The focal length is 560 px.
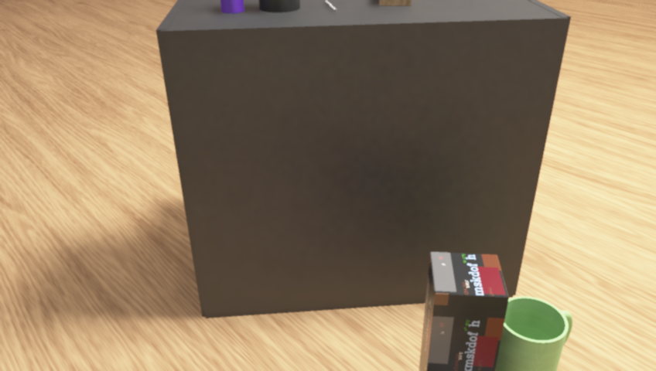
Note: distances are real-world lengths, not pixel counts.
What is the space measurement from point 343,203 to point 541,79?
0.281 meters

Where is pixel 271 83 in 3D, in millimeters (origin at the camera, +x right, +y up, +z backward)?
(-64, 115, -633)

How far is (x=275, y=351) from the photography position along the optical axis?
0.738 m

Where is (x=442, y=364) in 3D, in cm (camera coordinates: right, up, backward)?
(12.0, -18.9, -58.9)

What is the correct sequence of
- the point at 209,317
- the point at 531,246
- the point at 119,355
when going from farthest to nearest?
the point at 531,246 > the point at 209,317 > the point at 119,355

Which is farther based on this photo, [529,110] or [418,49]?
[529,110]

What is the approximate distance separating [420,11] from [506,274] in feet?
1.284

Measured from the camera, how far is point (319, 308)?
2.636ft

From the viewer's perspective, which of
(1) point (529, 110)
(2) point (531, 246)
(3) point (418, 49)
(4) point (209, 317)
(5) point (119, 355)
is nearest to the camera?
(3) point (418, 49)

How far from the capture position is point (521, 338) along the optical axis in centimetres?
61.5

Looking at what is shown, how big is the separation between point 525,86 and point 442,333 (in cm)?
30.8

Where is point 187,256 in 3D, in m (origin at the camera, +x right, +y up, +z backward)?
(-0.232, -0.117, -0.923)

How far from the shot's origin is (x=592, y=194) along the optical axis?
1.083 metres

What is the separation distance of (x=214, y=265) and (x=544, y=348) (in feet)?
1.377

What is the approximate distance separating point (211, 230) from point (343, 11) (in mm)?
320

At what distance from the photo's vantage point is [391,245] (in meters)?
0.759

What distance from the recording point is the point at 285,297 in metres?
0.788

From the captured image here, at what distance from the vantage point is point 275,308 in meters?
0.796

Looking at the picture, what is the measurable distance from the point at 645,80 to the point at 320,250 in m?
1.367

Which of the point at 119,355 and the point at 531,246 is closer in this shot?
the point at 119,355

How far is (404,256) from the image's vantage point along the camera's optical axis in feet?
2.527

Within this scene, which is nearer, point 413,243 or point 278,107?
point 278,107

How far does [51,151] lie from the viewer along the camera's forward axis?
127.5 cm
